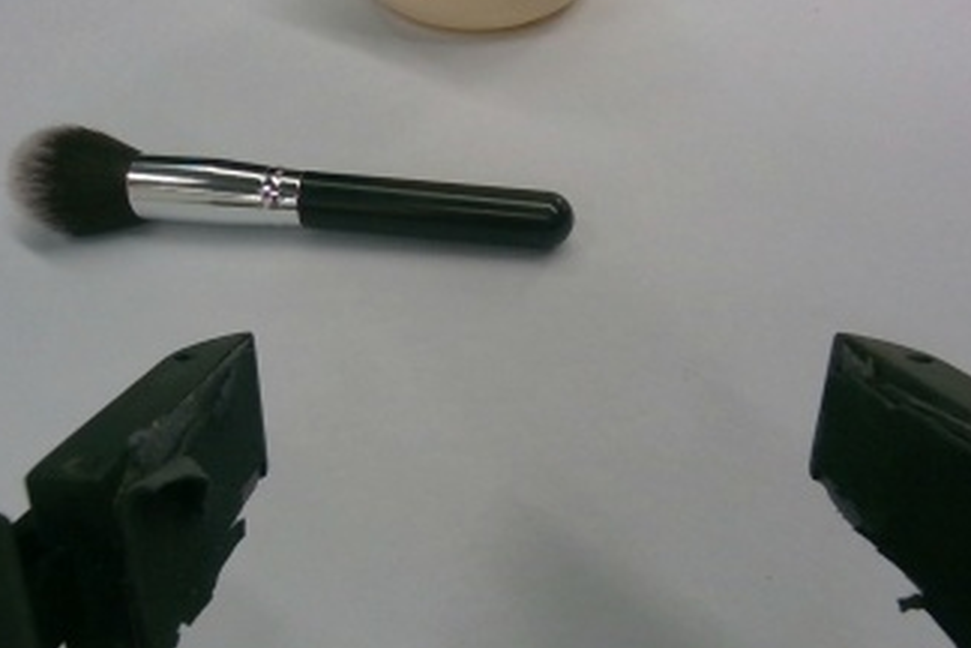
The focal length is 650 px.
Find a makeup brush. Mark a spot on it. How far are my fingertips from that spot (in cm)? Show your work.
Where the fingertips would meet: at (526, 373), depth: about 11.2 cm
Makeup brush: at (94, 187), depth: about 18.9 cm
Ahead = object depth - fingertip depth = 18.9 - 11.2 = 7.7 cm
Right of the fingertips: about -12.0 cm
Down from the fingertips: about -5.0 cm
Distance = sqrt(ahead^2 + right^2 + down^2) = sqrt(7.7^2 + (-12.0)^2 + (-5.0)^2) = 15.1 cm
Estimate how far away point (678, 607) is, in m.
0.138
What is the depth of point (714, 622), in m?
0.136
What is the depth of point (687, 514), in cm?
14.9
